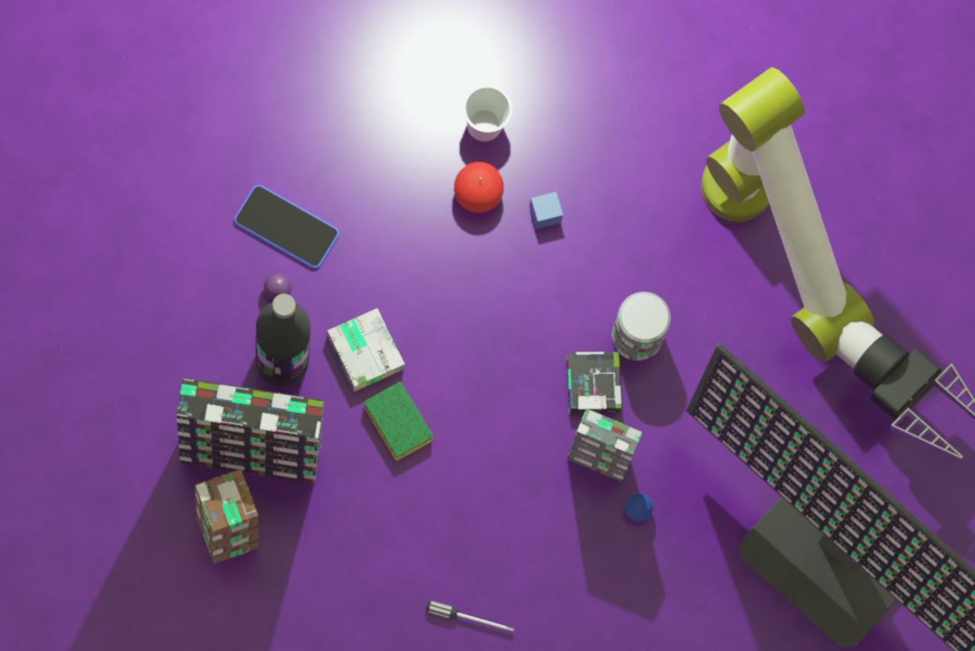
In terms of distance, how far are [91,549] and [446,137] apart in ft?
2.607

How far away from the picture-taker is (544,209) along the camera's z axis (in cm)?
534.6

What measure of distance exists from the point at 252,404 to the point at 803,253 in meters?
0.807

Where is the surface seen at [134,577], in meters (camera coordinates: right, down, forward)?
(-0.496, 0.354, 5.208)

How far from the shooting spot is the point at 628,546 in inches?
207.22

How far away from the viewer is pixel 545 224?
5368 mm

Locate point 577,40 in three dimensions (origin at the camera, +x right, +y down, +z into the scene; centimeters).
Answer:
(13.2, -41.9, 545.8)

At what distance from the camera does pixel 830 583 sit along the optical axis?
5.257 metres

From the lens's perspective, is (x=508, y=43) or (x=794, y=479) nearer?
(x=794, y=479)

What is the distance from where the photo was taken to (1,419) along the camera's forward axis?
17.243ft

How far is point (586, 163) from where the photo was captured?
212.97 inches

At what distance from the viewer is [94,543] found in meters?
5.217

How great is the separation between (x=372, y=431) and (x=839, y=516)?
69.2 centimetres

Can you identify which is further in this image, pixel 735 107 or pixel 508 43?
pixel 508 43

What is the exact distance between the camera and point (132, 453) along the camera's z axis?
5254 millimetres

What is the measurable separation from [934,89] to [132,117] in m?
1.179
